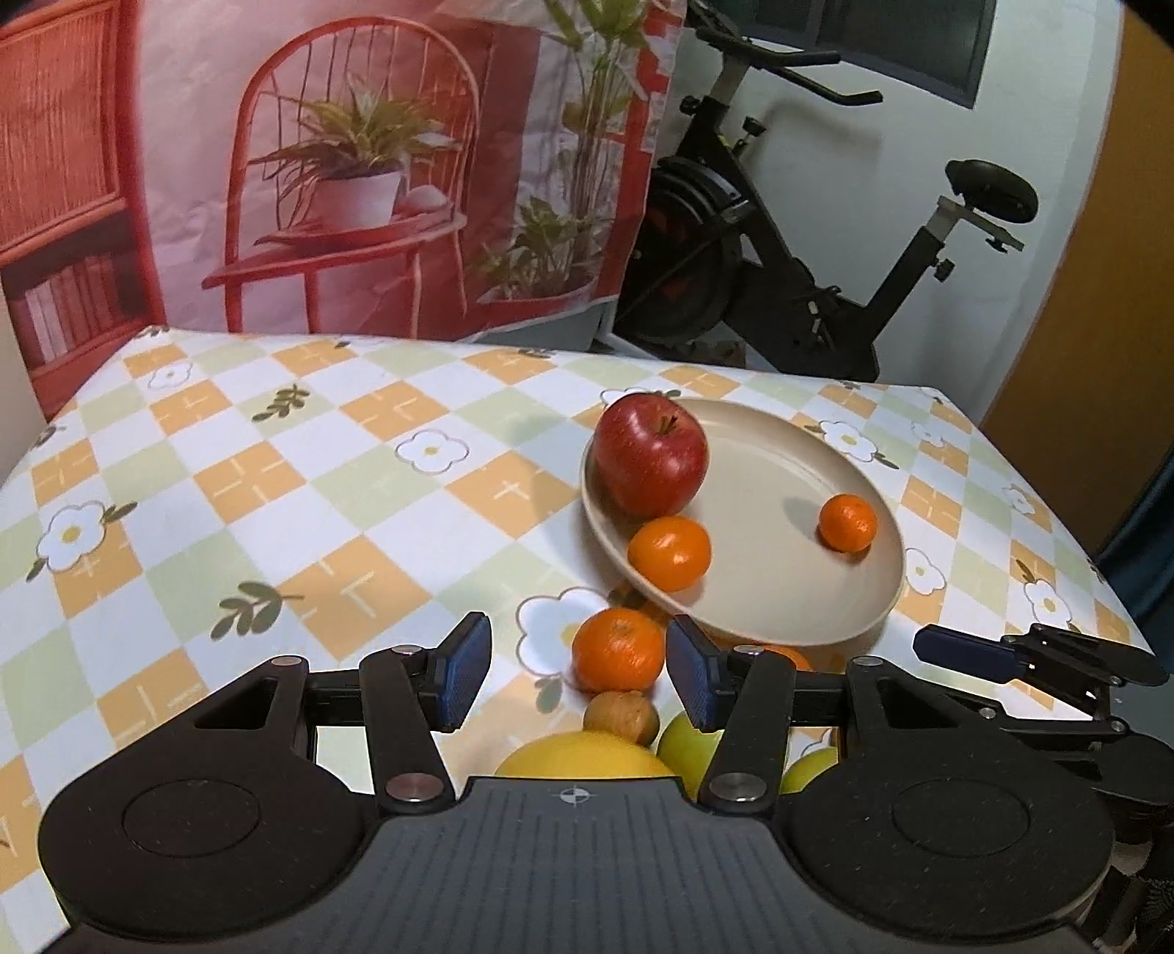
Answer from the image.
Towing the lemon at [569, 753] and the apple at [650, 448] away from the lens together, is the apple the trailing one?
no
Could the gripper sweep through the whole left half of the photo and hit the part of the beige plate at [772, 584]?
no
